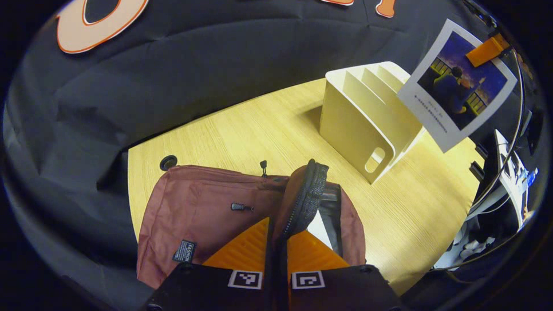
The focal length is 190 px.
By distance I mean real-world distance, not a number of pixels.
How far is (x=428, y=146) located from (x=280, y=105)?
0.53 meters

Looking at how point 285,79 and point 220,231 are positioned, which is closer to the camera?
point 220,231

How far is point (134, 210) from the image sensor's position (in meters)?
0.32

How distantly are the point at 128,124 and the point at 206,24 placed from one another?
35.9cm

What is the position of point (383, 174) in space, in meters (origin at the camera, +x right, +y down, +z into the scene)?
(0.252, 0.052, 0.379)

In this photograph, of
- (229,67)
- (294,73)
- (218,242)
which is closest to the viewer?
(218,242)

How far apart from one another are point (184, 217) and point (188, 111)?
1.157 ft

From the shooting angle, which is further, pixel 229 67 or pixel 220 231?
pixel 229 67

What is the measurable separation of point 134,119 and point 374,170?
617 mm

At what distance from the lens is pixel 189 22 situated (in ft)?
0.81

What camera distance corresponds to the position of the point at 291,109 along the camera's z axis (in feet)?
1.82

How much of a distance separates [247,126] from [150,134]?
0.30 m

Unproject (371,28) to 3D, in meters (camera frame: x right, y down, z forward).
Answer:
(0.346, -0.509, 0.436)

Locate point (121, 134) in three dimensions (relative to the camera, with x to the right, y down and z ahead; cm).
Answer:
(-44.7, -6.4, 38.6)

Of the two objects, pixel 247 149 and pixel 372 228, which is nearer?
pixel 372 228

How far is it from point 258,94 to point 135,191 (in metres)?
0.50

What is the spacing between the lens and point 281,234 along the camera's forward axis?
0.389 feet

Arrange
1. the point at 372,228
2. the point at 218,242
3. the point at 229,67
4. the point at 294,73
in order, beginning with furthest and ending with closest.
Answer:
1. the point at 294,73
2. the point at 229,67
3. the point at 372,228
4. the point at 218,242

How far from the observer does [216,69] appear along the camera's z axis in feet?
1.29

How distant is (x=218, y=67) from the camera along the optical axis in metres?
0.39

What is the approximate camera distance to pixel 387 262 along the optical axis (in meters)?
0.26

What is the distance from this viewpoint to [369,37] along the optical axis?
0.48 m

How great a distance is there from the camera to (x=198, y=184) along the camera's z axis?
287mm
